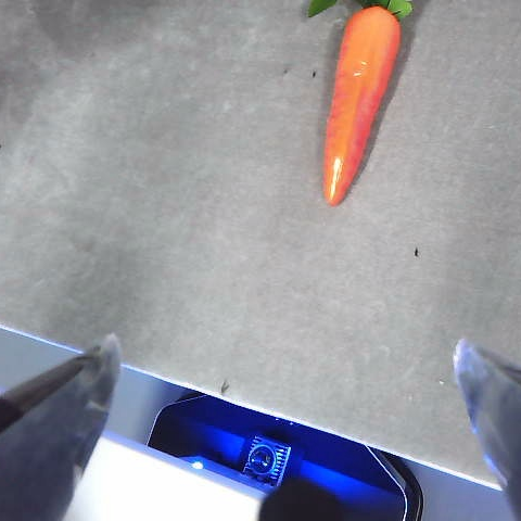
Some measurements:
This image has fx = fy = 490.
tool tip to the carrot seen at column 358, row 98, distance please
(Unit: mm) Reply in plain English.
That's about 249 millimeters.
